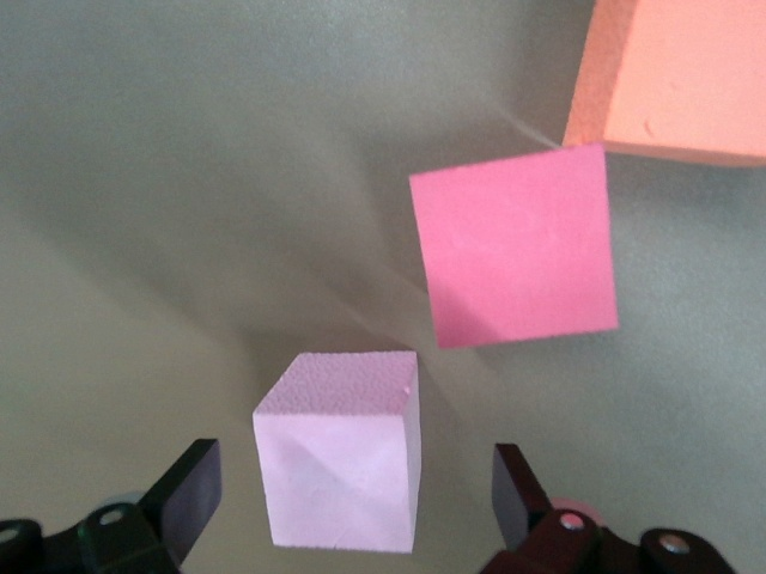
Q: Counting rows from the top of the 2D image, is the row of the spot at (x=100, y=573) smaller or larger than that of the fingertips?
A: larger
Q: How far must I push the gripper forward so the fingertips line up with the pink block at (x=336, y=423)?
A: about 10 millimetres
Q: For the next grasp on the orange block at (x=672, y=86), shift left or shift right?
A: right
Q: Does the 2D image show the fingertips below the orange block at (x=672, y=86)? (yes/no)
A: yes
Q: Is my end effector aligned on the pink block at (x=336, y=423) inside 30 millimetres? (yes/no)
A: yes
